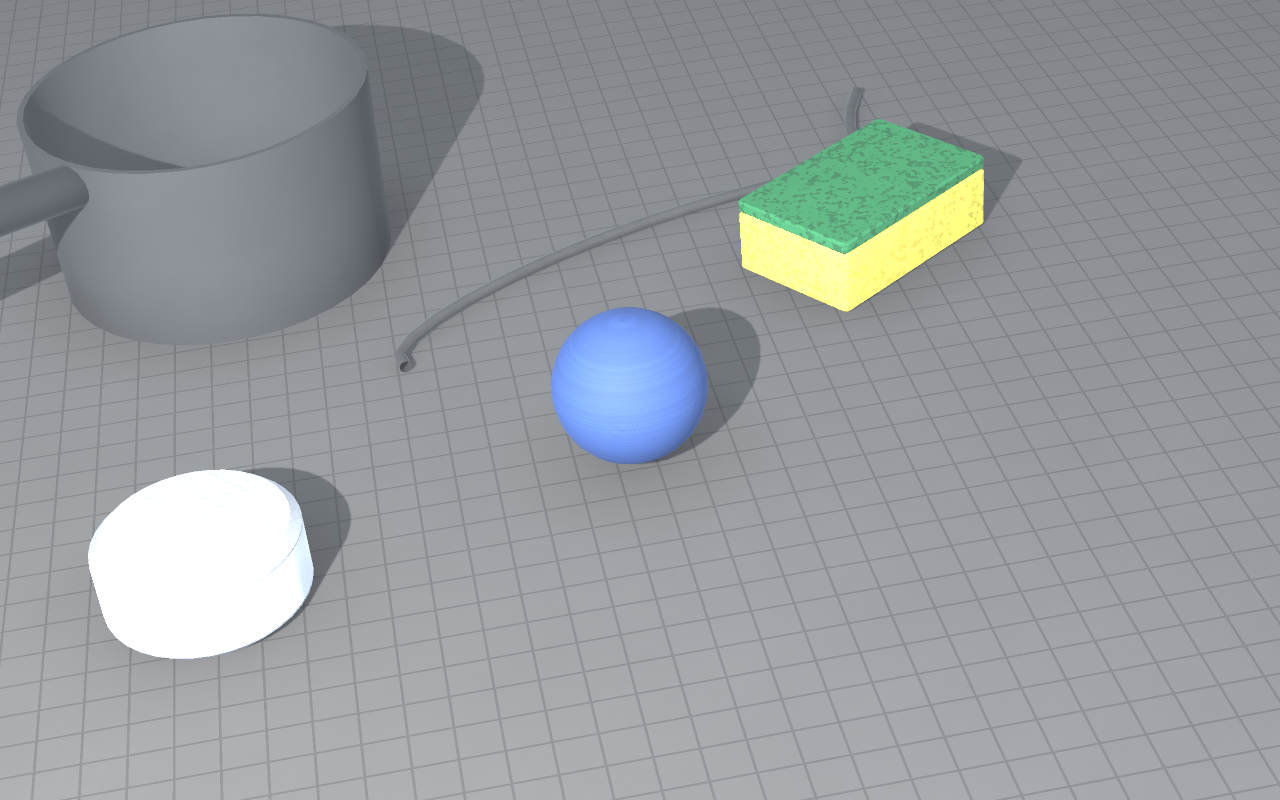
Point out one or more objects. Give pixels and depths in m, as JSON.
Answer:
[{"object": "can", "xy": [201, 564], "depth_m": 0.821}, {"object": "sponge", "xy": [861, 213], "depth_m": 0.993}]

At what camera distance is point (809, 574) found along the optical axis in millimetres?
841

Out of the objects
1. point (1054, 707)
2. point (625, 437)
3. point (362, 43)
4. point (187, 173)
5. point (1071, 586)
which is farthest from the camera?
point (362, 43)

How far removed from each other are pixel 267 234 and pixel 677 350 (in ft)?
0.752

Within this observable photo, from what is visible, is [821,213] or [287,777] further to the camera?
[821,213]

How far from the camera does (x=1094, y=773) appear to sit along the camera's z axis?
2.429ft

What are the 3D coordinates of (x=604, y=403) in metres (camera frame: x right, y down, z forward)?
(-0.015, 0.001, 0.870)

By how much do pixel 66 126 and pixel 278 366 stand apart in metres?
0.189

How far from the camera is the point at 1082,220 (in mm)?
1046

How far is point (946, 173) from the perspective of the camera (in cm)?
101.7

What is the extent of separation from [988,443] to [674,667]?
18.7cm

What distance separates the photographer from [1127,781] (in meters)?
0.736

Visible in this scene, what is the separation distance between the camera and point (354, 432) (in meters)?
0.947

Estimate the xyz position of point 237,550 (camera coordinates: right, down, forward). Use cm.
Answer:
(-15.7, 5.9, 82.7)

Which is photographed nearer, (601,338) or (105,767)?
(105,767)

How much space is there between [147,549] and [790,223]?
33.9 cm

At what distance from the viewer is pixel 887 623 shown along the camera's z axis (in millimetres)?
814

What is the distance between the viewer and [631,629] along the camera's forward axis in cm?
82.3
